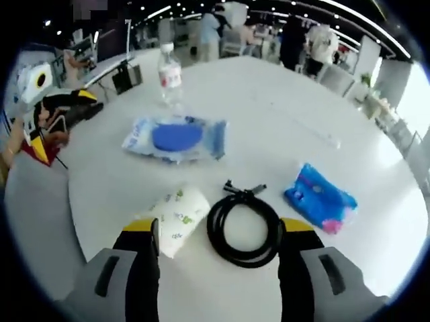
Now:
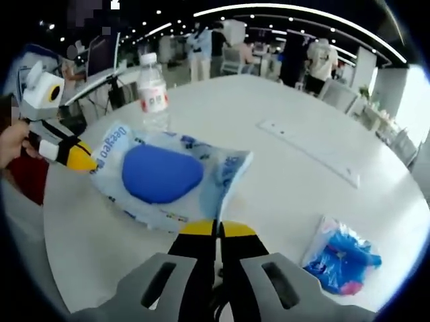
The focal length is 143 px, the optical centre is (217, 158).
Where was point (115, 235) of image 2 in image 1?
[145, 173]
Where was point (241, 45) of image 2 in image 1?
[242, 27]
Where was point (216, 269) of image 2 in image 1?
[221, 188]
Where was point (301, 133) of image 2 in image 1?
[289, 105]
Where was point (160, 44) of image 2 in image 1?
[159, 27]
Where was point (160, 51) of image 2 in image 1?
[160, 33]
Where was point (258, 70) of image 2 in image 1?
[259, 51]
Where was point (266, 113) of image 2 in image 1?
[260, 90]
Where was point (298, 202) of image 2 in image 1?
[281, 150]
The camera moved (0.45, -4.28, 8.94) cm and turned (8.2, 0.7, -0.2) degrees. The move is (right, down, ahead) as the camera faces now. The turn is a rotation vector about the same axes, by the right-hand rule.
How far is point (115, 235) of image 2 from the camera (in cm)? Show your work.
In image 1: (145, 173)
Lens distortion: too large to triangulate
Depth ≈ 13.2 cm
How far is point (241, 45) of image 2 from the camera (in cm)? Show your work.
In image 1: (242, 27)
Lens distortion: too large to triangulate
Depth ≈ 200.2 cm
